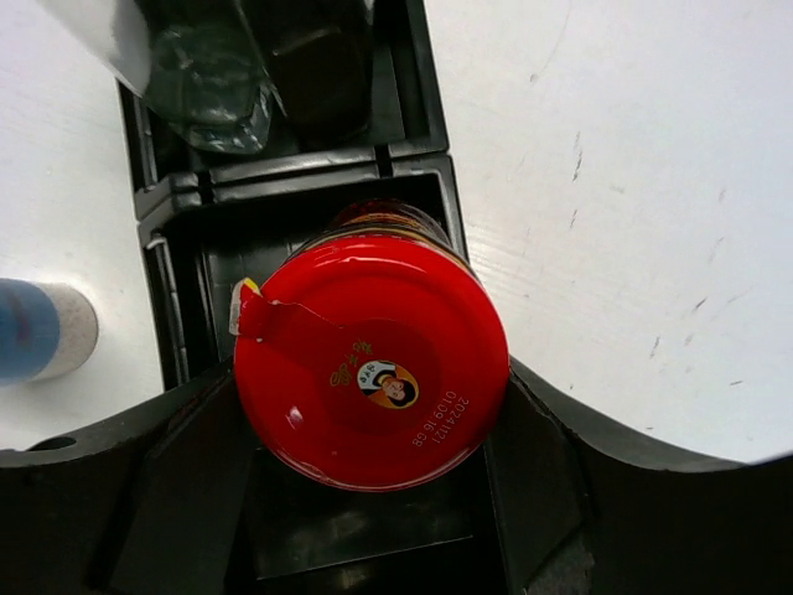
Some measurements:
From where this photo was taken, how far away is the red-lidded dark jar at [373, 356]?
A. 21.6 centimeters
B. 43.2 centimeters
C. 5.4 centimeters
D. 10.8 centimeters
D

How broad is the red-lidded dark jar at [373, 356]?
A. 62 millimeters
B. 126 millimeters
A

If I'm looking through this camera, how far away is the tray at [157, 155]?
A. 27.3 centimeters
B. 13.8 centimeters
A

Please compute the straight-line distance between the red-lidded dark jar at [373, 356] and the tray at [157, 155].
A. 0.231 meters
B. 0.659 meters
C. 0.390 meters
A

